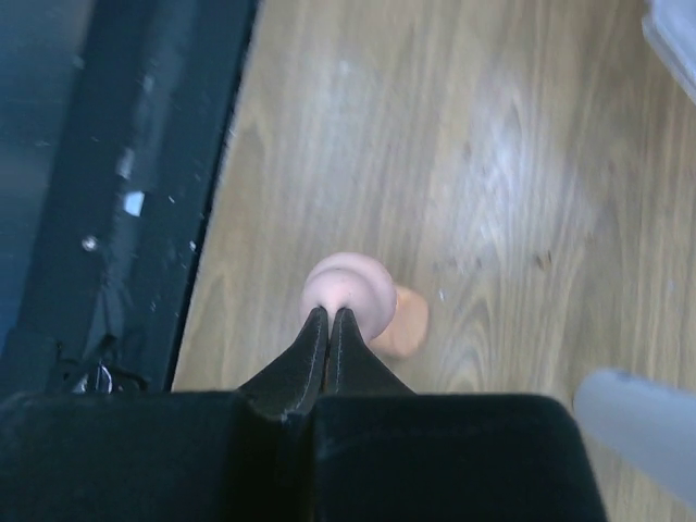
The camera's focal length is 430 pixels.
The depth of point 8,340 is 30.4 cm.
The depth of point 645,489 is 24.3 cm.
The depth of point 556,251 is 26.0 cm.
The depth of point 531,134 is 26.8 cm.
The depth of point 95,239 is 30.2 cm.
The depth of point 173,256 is 29.5 cm.
